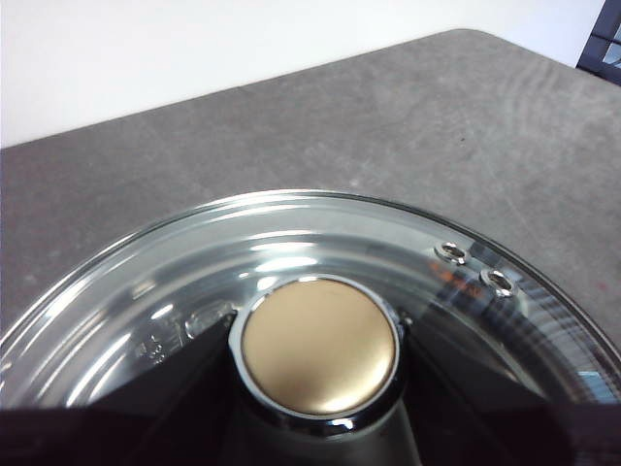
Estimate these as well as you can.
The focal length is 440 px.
Could you work out the distance between point (584, 306) and point (372, 234)? [centimeters]
=> 30.5 cm
what depth is point (544, 236) at
[centimeters]
=> 45.9 cm
How far is point (237, 227) from where the picture was taken? [centimeters]
=> 18.9 cm
how far apart point (237, 227) and point (586, 105)
[centimeters]
=> 68.4 cm
